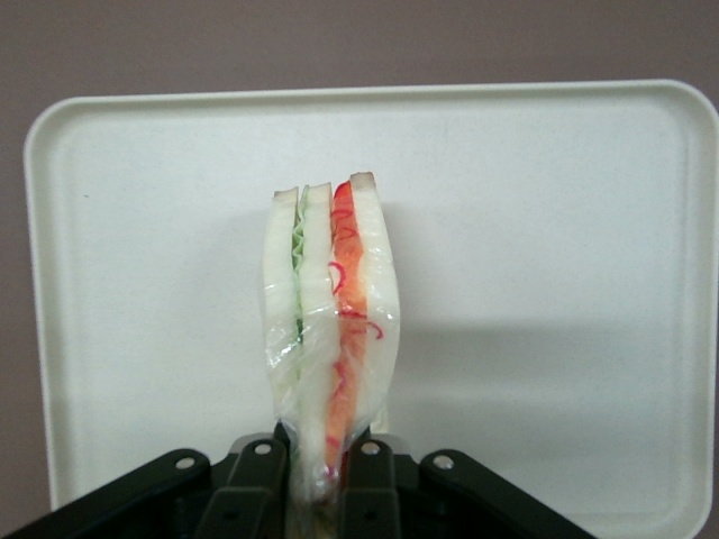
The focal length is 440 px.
[request] How long would a straight line from the surface at <209, 418> to the surface at <562, 478> be? Give it in centimetres.
[reply] 21.2 centimeters
[request] What distance separates the surface at <209, 418> from the camera? Give it in centimetres.
[reply] 25.6 centimeters
[request] Give the depth of the surface at <562, 478> relative to the camera. Give it in centimetres.
[reply] 25.7 centimeters
[request] Estimate depth: the surface at <340, 456>. Give it in centimetres.
[reply] 12.1 centimeters
